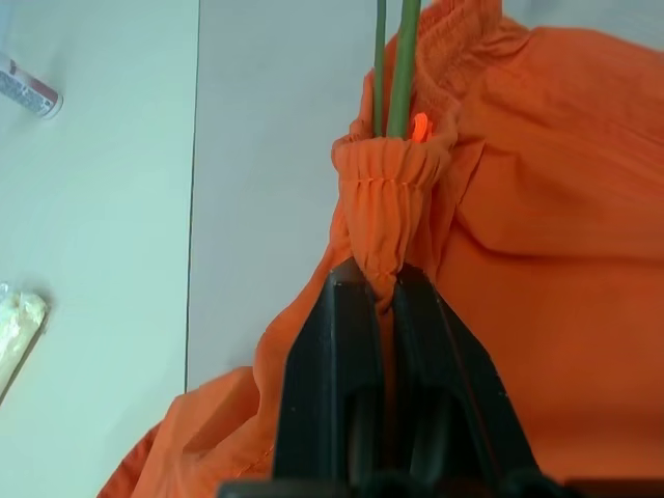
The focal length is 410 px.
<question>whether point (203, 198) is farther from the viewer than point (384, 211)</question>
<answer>Yep.</answer>
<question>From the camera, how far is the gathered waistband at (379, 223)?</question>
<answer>80 millimeters.</answer>
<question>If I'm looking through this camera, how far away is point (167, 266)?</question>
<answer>321 millimeters.</answer>
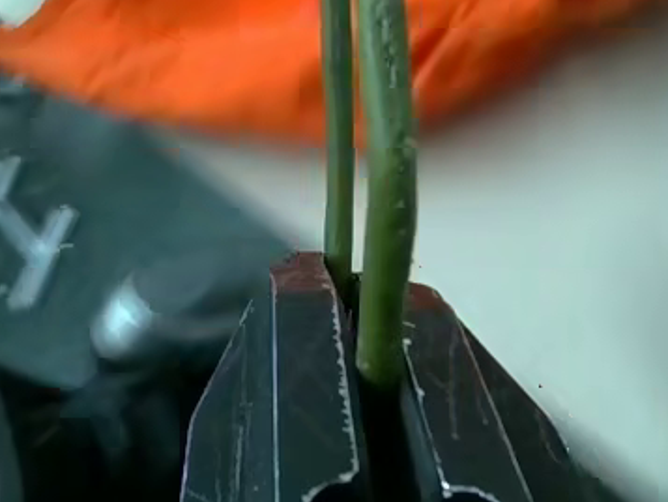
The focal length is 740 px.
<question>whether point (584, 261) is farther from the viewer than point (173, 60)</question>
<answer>Nope.</answer>
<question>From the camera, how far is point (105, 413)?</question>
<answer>387 millimeters.</answer>
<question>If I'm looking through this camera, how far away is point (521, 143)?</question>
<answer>182 millimeters.</answer>
